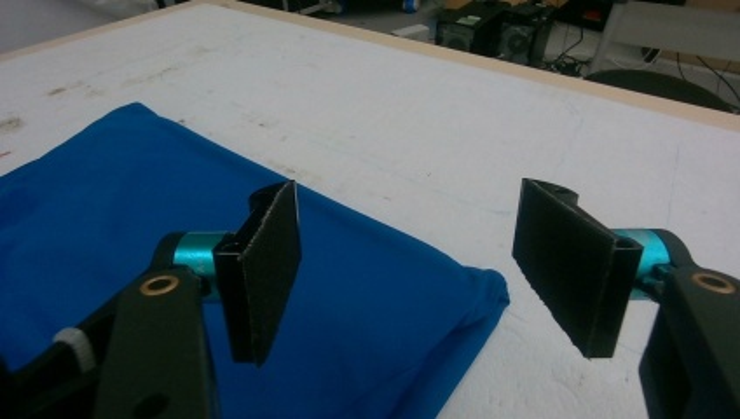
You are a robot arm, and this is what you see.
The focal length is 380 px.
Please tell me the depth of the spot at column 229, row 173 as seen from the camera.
Roughly 10.9 in from the viewpoint.
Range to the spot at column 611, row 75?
About 35.7 in from the camera.
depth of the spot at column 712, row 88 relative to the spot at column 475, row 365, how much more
Roughly 58.4 in farther from the camera.
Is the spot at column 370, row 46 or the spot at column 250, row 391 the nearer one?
The spot at column 250, row 391 is closest.
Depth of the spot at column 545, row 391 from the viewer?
Around 6.5 in.
